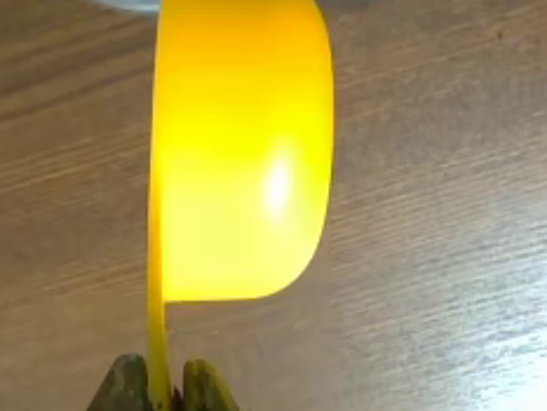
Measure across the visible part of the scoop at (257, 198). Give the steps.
Real span ≈ 2.4 cm
Edge pixels: (152, 194), (326, 201)
Apparent span = √((326 − 152)² + (201 − 194)²) = 174 px
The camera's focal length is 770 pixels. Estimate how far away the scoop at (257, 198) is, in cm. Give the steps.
Distance from the camera = focal length × real span ÷ apparent span = 770 × 2.4 ÷ 174 = 10.6 cm
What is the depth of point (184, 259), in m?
0.103
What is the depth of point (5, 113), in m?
0.298
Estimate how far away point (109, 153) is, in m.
0.298
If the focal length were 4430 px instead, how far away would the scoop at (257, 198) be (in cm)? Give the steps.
Distance from the camera = focal length × real span ÷ apparent span = 4430 × 2.4 ÷ 174 = 61.1 cm
